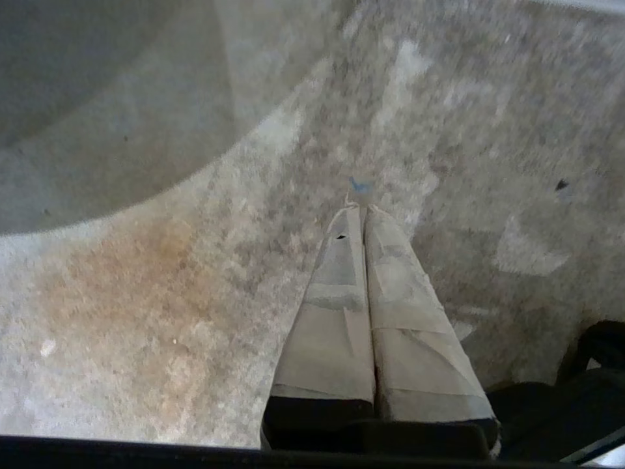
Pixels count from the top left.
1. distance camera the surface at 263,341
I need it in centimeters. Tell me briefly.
About 55.0 cm.
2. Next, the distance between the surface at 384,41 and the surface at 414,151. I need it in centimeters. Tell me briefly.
About 13.1 cm, straight-line.
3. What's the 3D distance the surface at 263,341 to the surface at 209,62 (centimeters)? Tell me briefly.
I'd say 35.1 cm.
